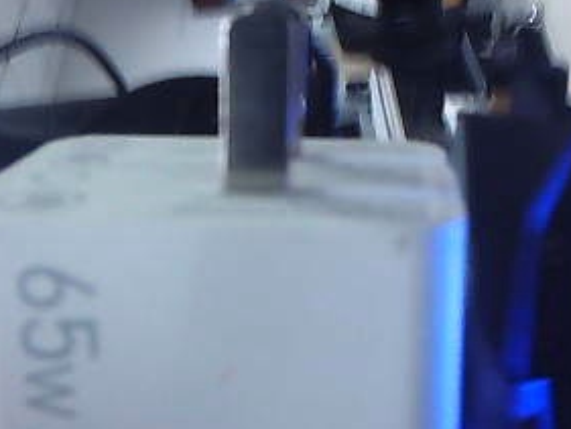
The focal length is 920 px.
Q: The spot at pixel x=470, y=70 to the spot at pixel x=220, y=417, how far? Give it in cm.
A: It comes to 395.2 cm.
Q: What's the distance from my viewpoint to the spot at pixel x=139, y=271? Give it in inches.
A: It's roughly 3.1 in from the lens.
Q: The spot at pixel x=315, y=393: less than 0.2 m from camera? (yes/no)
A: Yes.
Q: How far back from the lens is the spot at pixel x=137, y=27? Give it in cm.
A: It's 574.7 cm away.
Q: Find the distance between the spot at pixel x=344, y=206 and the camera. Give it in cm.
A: Roughly 8.2 cm.
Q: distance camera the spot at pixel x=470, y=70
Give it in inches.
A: Somewhere near 153.6 in.
